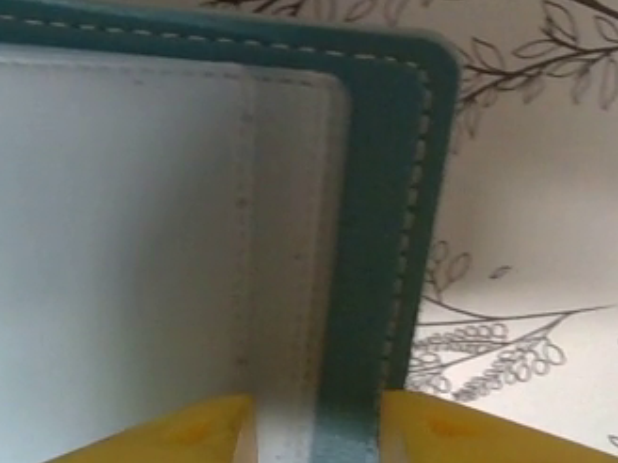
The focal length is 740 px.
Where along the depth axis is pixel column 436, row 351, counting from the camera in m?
approx. 0.118 m
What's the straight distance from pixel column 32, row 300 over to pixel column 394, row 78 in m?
approx. 0.055 m
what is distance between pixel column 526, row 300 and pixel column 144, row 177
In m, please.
approx. 0.062 m
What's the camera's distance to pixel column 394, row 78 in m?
approx. 0.090 m
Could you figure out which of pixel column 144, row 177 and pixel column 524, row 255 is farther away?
pixel column 524, row 255
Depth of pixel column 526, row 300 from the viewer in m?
approx. 0.116 m
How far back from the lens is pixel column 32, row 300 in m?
approx. 0.097 m
